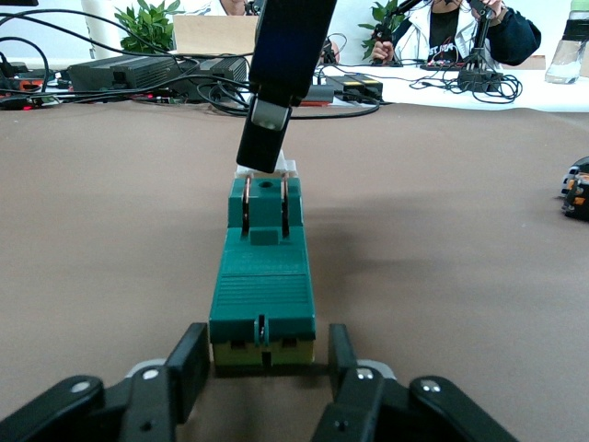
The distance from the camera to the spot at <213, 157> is 0.386 m.
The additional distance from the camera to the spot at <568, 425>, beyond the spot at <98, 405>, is 0.030 m.
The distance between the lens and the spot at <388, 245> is 0.242 m.
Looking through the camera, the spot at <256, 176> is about 0.220 m away.
